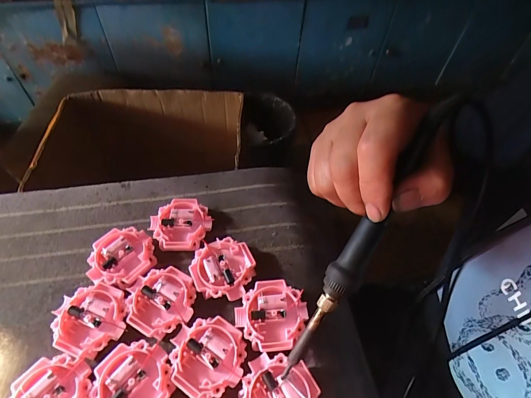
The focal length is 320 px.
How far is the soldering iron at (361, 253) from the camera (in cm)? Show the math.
Edge pixels: (445, 98), (284, 378)
Physical size across the line of sight ≈ 20.5 cm
Size in pixels = √((445 − 284)² + (378 − 98)²) = 323 px
Distance = focal length × physical size ÷ size in pixels = 320 × 20.5 ÷ 323 = 20.3 cm
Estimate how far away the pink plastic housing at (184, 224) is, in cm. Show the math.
Edge pixels: (150, 224), (212, 224)
Physical size across the line of sight ≈ 5.8 cm
Size in pixels = 212 − 150 = 62 px
Distance = focal length × physical size ÷ size in pixels = 320 × 5.8 ÷ 62 = 29.9 cm
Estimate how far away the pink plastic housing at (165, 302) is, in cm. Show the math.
Edge pixels: (160, 269), (160, 338)
Physical size across the line of sight ≈ 5.6 cm
Size in pixels = 338 − 269 = 69 px
Distance = focal length × physical size ÷ size in pixels = 320 × 5.6 ÷ 69 = 26.0 cm
